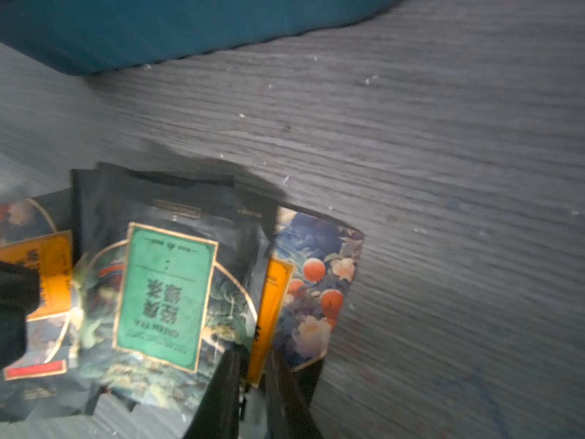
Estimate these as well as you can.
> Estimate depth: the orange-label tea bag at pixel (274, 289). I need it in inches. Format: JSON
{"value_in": 3.5}
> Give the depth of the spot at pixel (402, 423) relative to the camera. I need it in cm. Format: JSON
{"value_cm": 8.6}
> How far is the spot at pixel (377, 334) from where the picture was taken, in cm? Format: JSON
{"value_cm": 9.0}
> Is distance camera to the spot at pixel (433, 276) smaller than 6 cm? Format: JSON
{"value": false}
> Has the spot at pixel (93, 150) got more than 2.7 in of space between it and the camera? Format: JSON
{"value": true}
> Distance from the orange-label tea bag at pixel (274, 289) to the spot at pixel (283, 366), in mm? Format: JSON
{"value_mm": 24}
